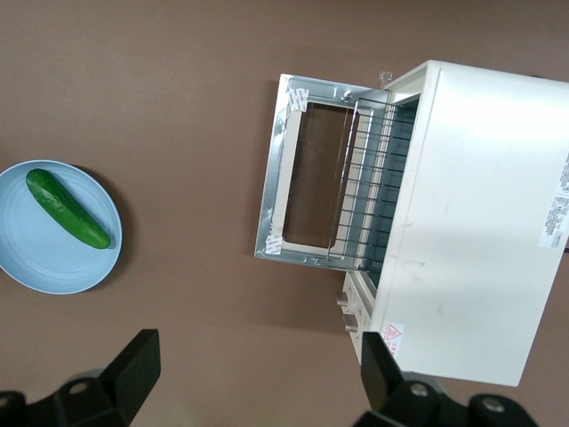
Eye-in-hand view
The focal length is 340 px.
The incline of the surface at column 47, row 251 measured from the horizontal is 2 degrees.
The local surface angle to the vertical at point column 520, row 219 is 88 degrees.
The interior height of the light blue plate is 0.8 inches.
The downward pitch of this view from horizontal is 78 degrees.
